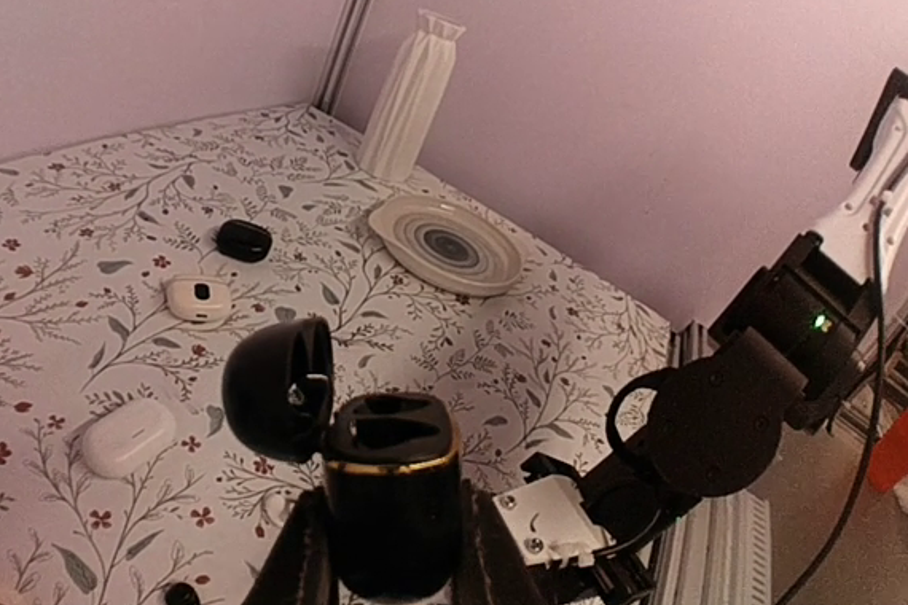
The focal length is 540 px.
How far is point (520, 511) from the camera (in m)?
0.230
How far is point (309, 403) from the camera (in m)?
0.084
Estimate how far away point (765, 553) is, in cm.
38.5
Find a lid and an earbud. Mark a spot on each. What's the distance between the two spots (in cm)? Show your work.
Lid: at (279, 373), depth ≈ 8.2 cm
Earbud: at (180, 596), depth ≈ 23.3 cm
Offset across the image ≈ 19.5 cm
Depth offset = 23.3 - 8.2 = 15.1 cm
Straight-line distance = √(offset across the image² + depth offset²) = √(19.5² + 15.1²) = 24.7 cm
